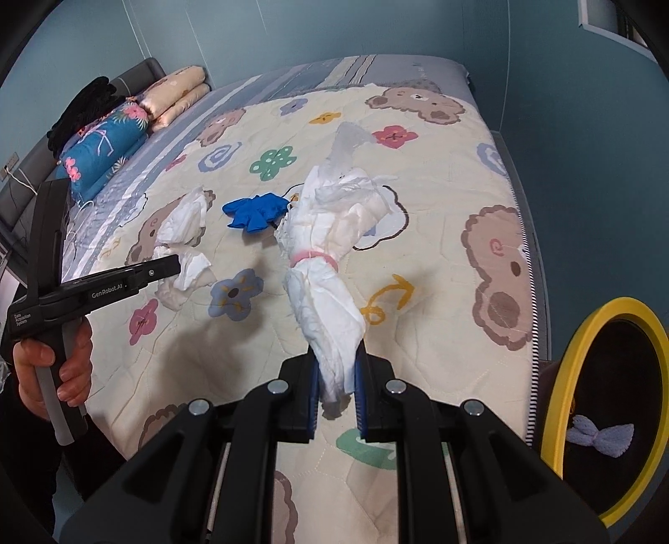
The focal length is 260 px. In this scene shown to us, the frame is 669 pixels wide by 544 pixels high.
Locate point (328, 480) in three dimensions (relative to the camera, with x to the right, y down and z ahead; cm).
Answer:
(-0.7, 17.2, 15.9)

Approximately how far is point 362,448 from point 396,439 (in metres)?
0.14

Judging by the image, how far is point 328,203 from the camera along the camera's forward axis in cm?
13.6

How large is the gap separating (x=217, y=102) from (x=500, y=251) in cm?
156.4

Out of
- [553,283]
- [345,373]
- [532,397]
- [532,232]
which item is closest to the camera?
[345,373]

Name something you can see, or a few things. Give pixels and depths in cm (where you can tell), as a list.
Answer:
- yellow-rimmed bin [556,377]
- bear-print quilt [438,259]: 25.9 cm
- blue glove [255,211]: 32.7 cm

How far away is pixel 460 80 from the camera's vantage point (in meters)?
0.72

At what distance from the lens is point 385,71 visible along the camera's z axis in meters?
0.82

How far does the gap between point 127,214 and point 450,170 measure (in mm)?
755

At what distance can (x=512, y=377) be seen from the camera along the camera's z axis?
17.7 centimetres

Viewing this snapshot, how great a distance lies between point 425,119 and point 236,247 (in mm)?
417

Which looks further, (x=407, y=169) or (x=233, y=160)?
(x=233, y=160)

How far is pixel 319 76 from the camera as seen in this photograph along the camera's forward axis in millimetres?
946

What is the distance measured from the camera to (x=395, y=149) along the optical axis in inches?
15.07

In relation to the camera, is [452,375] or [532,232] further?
[532,232]

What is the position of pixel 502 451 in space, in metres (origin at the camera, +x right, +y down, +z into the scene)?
(0.045, 0.048, 0.045)

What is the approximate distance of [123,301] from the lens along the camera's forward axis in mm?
346

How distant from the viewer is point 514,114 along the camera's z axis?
95.6cm
